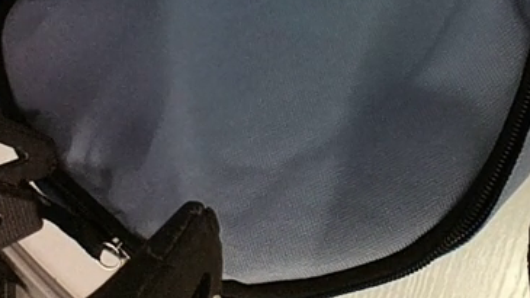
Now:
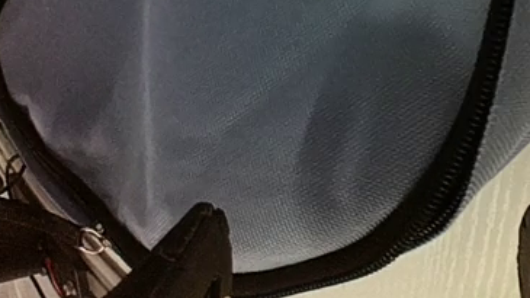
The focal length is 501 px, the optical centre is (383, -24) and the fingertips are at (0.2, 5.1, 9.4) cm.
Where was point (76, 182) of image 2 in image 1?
[83, 195]
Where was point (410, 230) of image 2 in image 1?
[448, 238]
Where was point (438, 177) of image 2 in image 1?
[472, 201]
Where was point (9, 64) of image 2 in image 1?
[15, 72]
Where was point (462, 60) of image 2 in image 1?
[491, 124]
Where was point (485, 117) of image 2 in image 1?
[509, 162]
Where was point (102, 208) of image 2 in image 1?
[115, 223]
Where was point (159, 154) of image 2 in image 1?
[200, 178]
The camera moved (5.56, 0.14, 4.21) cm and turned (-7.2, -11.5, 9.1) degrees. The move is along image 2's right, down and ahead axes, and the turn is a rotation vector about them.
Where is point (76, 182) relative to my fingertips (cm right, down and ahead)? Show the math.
Match in image 1: (83, 195)
Lens distortion: too large to triangulate
Depth ≈ 17.8 cm
Right of the camera ≈ -13.4 cm
Down from the camera ≈ 9.0 cm
Offset = (right, down, depth) − fingertips = (-13.4, 9.0, 17.8) − (0.2, 5.1, 9.4) = (-13.6, 3.9, 8.4) cm
Between the fingers? no
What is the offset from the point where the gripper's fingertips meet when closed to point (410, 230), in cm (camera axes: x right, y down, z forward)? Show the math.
Match in image 1: (448, 238)
Lens distortion: large, but it mostly cancels out here
Without the rotation = (448, 238) rotated by (7.2, 11.5, -9.1) degrees = (584, 153)
Parallax in x = 584 − 410 = 174 px
Pixels from centre = 584 − 383 = 201 px
Depth = (focal length × move right − pixels from centre × move ahead) / parallax = (501 × 5.56 − 201 × 4.21) / 174 = (2785.56 − 846.21) / 174 = 1939.35 / 174 = 11.1 cm
Right of the camera ≈ 0.7 cm
Down from the camera ≈ 6.2 cm
Offset = (right, down, depth) − fingertips = (0.7, 6.2, 11.1) − (0.2, 5.1, 9.4) = (0.5, 1.1, 1.7) cm
Between the fingers? maybe
